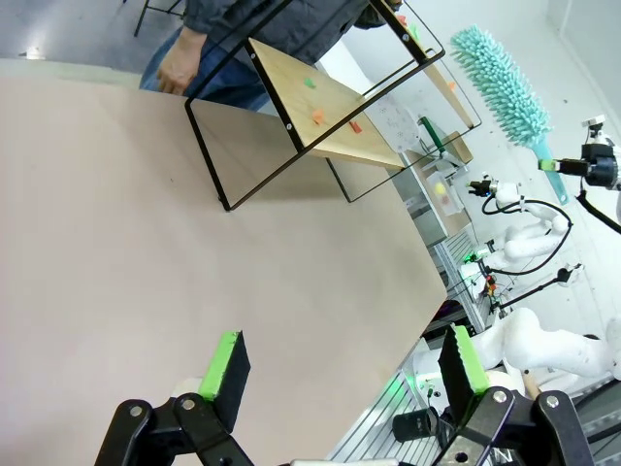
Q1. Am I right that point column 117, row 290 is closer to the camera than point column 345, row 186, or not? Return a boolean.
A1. True

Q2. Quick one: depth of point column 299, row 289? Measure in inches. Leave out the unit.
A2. 21.7

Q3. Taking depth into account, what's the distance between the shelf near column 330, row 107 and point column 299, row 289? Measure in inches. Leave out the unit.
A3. 12.0

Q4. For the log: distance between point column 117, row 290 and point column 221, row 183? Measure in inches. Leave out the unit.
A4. 10.0

